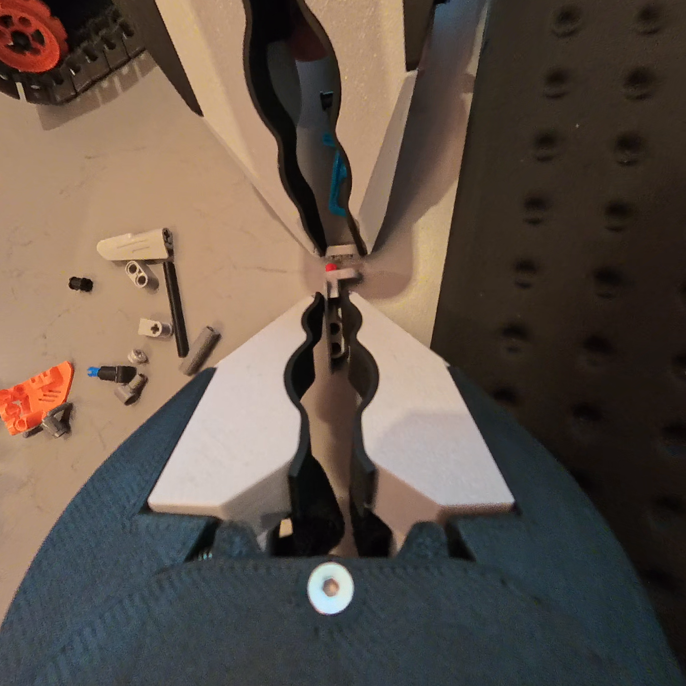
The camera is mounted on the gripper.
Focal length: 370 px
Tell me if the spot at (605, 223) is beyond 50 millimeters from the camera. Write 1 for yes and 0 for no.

1

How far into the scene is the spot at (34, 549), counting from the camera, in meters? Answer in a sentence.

The spot at (34, 549) is at a depth of 0.186 meters.

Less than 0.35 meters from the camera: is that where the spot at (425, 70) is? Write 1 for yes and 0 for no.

1

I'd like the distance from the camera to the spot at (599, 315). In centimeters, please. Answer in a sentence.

The range from the camera to the spot at (599, 315) is 11.7 centimeters.

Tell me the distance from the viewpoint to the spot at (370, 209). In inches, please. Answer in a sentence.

The spot at (370, 209) is at a depth of 5.1 inches.

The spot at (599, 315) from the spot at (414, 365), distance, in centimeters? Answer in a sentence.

The straight-line distance between the spot at (599, 315) and the spot at (414, 365) is 6.7 centimeters.

